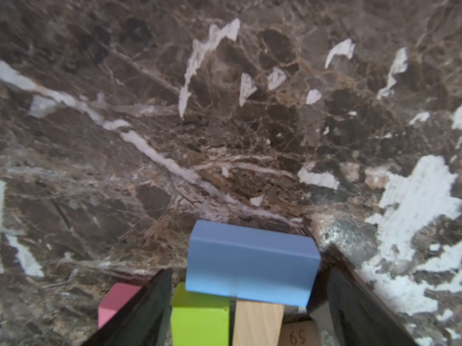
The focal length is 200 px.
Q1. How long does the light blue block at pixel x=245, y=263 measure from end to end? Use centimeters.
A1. Based on the photo, the length of the light blue block at pixel x=245, y=263 is estimated at 5.9 centimeters.

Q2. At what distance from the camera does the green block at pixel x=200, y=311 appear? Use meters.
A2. From the lens, the green block at pixel x=200, y=311 is about 0.099 meters away.

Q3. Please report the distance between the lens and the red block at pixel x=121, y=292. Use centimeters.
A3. The red block at pixel x=121, y=292 appears at a camera distance of 10.8 centimeters.

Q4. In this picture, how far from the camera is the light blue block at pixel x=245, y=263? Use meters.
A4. The camera sees the light blue block at pixel x=245, y=263 at a depth of 0.091 meters.

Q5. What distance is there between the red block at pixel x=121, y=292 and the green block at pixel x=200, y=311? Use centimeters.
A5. Straight-line distance, the red block at pixel x=121, y=292 to the green block at pixel x=200, y=311: 4.6 centimeters.

